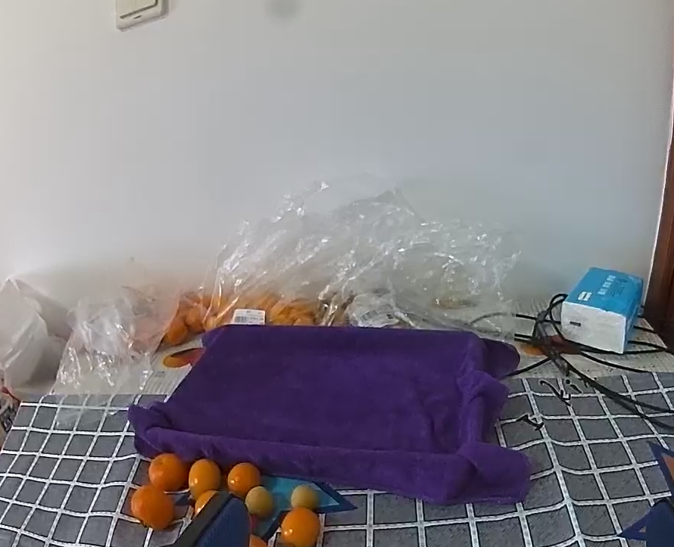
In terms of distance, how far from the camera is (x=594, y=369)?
492 mm

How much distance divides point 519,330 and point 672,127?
40.2 centimetres

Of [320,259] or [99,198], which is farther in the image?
[99,198]

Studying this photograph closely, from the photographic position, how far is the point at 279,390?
0.530m

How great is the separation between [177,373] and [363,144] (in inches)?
15.74

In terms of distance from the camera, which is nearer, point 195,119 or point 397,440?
point 397,440

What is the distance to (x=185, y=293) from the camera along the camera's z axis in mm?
721

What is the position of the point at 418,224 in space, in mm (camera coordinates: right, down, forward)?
(110, -69, 639)

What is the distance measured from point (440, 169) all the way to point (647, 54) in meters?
0.365

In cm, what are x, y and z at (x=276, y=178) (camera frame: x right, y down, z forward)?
(-9.3, -14.0, 68.0)

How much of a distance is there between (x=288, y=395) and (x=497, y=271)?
0.319 m

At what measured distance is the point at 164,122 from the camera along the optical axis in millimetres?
664

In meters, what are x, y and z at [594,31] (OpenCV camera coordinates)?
(0.331, -0.368, 0.531)

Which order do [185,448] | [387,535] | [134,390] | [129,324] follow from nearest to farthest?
1. [387,535]
2. [185,448]
3. [134,390]
4. [129,324]

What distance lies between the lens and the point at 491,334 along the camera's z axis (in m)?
0.578

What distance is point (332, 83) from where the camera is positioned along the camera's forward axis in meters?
0.619

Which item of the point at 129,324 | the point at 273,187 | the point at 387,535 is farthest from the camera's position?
the point at 273,187

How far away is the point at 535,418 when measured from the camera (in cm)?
42.2

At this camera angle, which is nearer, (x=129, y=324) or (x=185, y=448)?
(x=185, y=448)

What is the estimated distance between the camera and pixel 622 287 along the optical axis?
55.4 cm

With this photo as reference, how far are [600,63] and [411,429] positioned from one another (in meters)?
0.561

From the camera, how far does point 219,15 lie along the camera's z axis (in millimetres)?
595

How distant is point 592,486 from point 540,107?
0.503 metres
